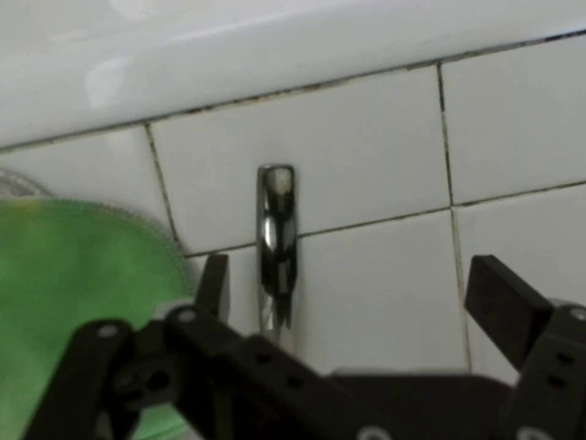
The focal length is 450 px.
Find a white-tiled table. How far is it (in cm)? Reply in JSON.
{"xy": [380, 287], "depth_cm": 18.6}
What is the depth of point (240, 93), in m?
0.166
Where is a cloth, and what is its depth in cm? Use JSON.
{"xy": [32, 287], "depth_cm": 16.7}
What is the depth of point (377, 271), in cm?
18.4
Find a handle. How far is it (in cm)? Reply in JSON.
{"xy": [277, 228], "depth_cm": 17.5}
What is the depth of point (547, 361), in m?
0.090
